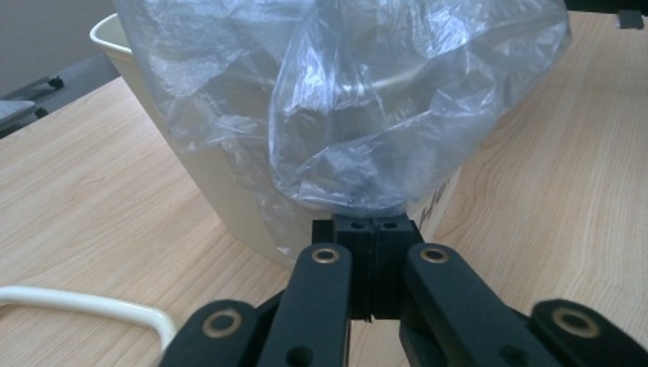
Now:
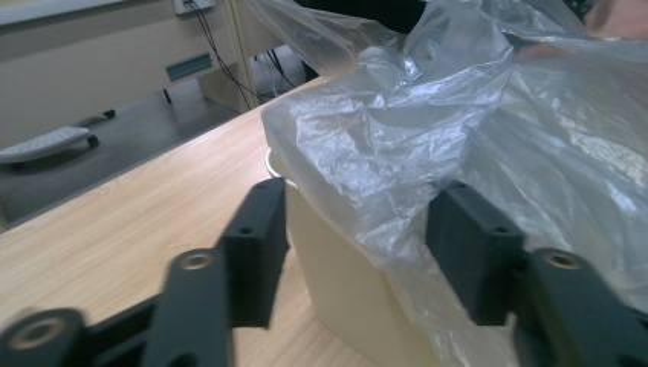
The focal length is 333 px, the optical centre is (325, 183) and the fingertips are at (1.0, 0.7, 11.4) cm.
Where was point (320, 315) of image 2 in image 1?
[229, 226]
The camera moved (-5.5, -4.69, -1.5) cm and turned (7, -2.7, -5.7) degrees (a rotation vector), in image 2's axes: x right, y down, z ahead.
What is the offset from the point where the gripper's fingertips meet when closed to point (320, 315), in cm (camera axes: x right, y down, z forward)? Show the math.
Same point in image 1: (229, 226)
Lens distortion: small
With the camera's turn undone = (229, 226) rotated by (-7, 2.7, 5.7) degrees = (238, 258)
Disparity in x = 238 - 320 = -82 px
Pixels from centre = 238 - 325 = -87 px
Depth = (focal length · move right - pixels from centre · move ahead) / disparity = (333 · (-5.5) - (-87) · (-1.5)) / (-82) = (-1831.5 - 130.5) / (-82) = -1962 / (-82) = 23.9 cm
Right of the camera = (x - centre x) · depth / focal length = (320 - 325) · 23.9 / 333 = -0.4 cm
Down from the camera = (y - centre y) · depth / focal length = (315 - 183) · 23.9 / 333 = 9.5 cm
From the fingertips = (right, down, depth) - fingertips = (-0.4, 9.5, 23.9) - (1.0, 0.7, 11.4) = (-1.4, 8.8, 12.5) cm
Between the fingers? no
